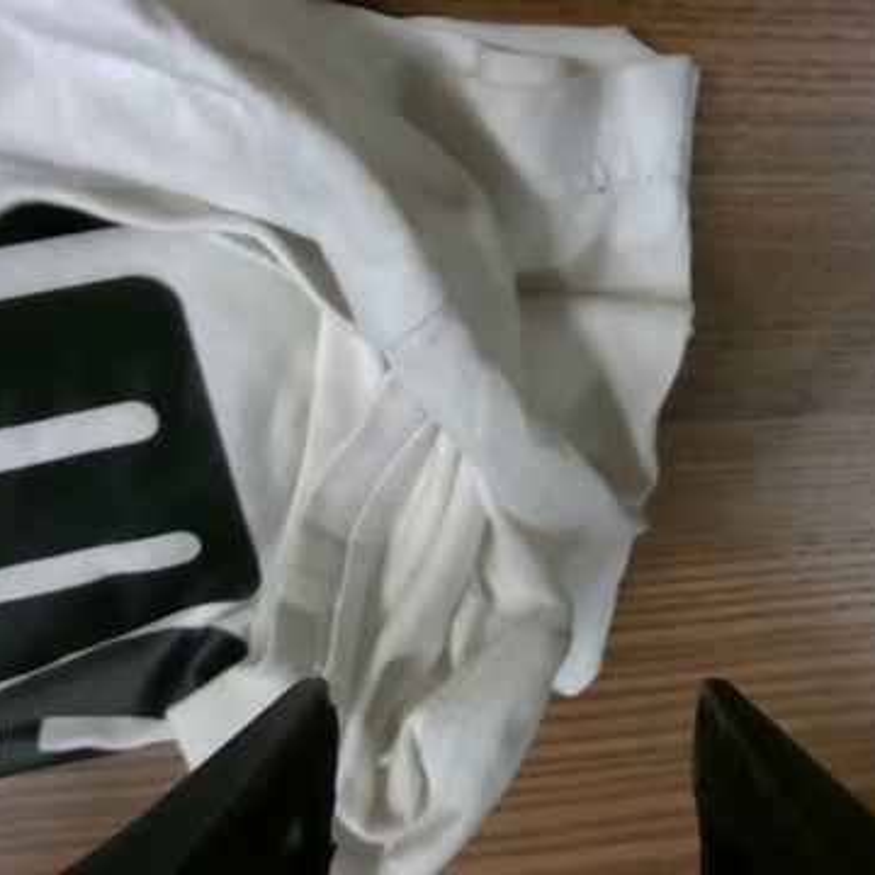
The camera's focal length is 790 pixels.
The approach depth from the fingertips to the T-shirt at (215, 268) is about 4.0 in.
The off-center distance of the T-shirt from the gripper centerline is 2.6 in left.
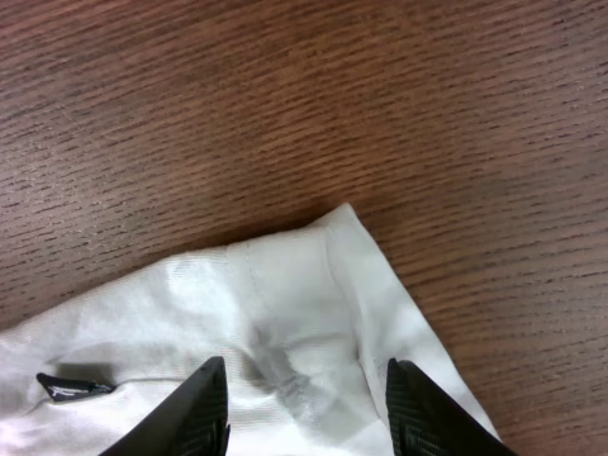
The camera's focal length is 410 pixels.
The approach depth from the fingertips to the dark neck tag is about 0.7 in.
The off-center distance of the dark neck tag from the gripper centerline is 2.9 in left.
